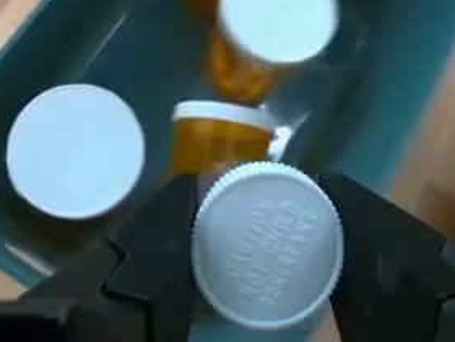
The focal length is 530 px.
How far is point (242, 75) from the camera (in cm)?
21.5
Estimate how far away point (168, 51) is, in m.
0.255
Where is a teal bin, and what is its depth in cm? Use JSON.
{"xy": [433, 54], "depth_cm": 20.4}
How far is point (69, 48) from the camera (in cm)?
23.7
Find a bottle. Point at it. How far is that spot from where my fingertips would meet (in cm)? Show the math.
Where the fingertips would meet: at (265, 199), depth ≈ 11.0 cm
Bottle: at (265, 248), depth ≈ 8.5 cm
Ahead = object depth - fingertip depth = 8.5 - 11.0 = -2.5 cm
Right of the fingertips ≈ -0.2 cm
Down from the fingertips ≈ 0.4 cm
Total distance = sqrt(ahead^2 + right^2 + down^2) = sqrt((-2.5)^2 + (-0.2)^2 + 0.4^2) = 2.5 cm
